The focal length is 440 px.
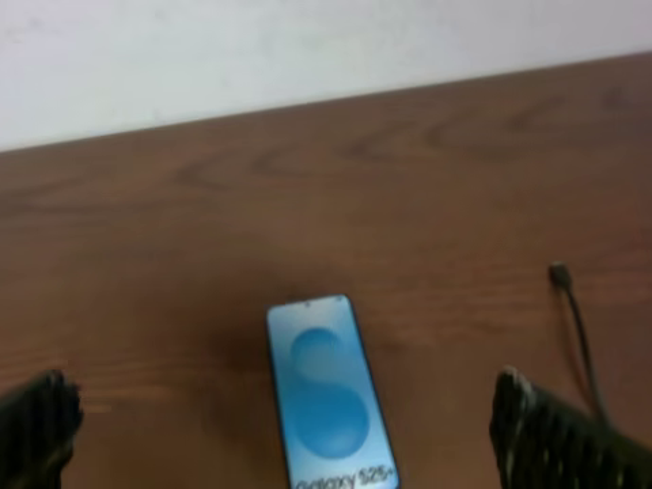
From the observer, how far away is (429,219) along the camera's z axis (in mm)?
455

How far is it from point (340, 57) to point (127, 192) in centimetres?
29.5

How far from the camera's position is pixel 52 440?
8.5 cm

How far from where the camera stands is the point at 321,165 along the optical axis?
19.68 inches

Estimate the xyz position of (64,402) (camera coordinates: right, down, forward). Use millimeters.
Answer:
(-57, 34, 90)

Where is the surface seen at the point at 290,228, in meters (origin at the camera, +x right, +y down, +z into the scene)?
(-0.037, -0.016, 0.443)

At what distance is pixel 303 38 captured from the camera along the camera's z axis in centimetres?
50.1

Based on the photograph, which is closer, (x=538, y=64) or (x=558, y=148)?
(x=558, y=148)

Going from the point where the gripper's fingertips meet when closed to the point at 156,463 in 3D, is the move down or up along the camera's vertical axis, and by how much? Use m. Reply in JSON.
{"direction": "down", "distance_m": 0.125}

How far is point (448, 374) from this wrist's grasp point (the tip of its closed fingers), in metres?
0.29

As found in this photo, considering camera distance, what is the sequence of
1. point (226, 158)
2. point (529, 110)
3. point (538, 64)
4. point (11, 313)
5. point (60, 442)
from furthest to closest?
1. point (538, 64)
2. point (529, 110)
3. point (226, 158)
4. point (11, 313)
5. point (60, 442)

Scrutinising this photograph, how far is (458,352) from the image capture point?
0.37 meters

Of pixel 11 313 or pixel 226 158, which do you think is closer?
pixel 11 313

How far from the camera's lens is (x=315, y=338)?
360 millimetres

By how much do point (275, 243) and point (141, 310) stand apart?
138 mm

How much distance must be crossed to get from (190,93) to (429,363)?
400mm

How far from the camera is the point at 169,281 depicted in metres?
0.40

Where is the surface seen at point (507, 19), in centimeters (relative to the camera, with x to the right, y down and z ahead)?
(21.8, -27.2, 55.0)

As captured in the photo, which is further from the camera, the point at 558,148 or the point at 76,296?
the point at 558,148

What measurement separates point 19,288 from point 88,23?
27.4cm

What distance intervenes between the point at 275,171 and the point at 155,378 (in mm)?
253

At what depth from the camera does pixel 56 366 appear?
1.143 feet

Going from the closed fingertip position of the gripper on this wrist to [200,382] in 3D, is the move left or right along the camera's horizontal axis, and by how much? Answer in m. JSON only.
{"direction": "left", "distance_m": 0.092}

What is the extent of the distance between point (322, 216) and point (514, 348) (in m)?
0.21

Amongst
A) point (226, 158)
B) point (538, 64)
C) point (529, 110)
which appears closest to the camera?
point (226, 158)

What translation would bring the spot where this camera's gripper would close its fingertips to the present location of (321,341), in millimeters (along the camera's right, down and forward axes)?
(4, 45, 263)

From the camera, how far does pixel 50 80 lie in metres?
0.46
